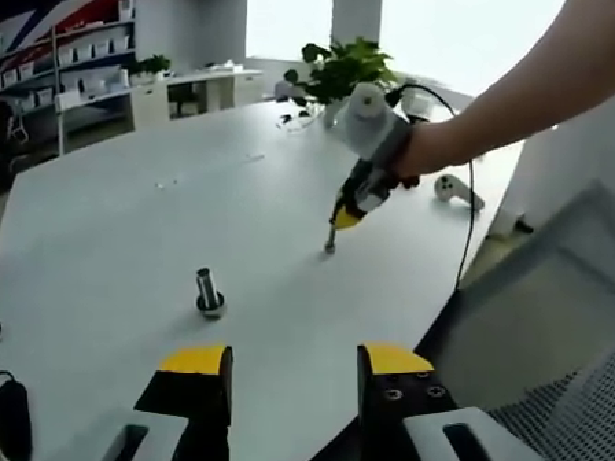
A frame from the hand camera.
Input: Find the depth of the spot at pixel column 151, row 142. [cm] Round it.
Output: 85 cm.
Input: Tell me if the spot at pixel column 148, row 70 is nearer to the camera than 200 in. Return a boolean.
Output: True
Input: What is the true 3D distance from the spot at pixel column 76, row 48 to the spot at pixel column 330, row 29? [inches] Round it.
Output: 182 in.
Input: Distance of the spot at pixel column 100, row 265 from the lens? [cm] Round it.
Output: 38 cm.
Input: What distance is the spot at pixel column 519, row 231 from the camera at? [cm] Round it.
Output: 206 cm.
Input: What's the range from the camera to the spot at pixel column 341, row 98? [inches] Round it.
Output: 38 in.
